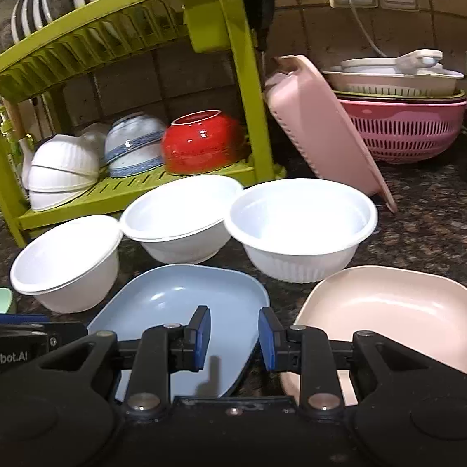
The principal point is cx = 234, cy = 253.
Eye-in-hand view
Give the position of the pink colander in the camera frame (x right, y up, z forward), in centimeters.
(21.7, 14.0, 35.4)
